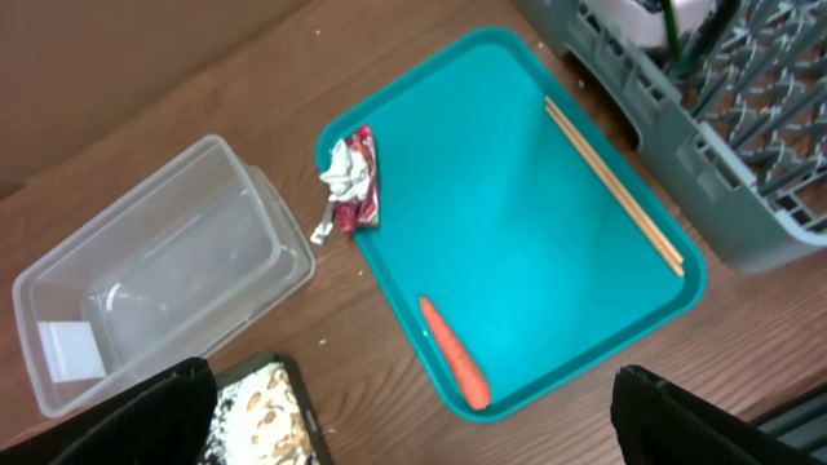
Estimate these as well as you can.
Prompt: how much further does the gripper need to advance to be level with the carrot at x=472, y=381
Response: About 24.3 centimeters along the axis.

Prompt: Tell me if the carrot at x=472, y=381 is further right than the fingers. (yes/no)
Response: yes

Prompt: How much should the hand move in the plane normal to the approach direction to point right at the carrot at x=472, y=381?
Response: The gripper should go 5.8 centimeters to the right and 24.7 centimeters down.

